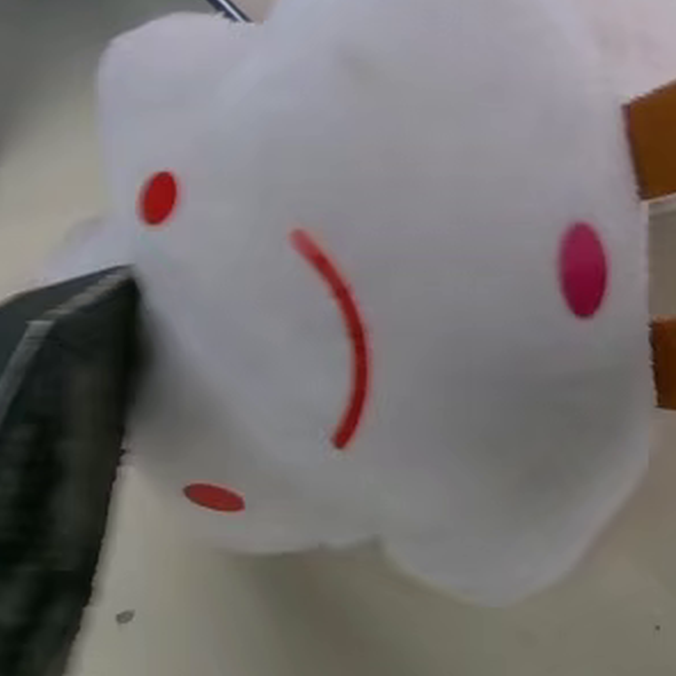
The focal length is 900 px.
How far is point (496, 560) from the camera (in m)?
0.091
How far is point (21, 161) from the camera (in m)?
0.166
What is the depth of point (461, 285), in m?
0.083
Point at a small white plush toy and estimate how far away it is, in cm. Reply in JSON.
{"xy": [379, 228], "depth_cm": 8.4}
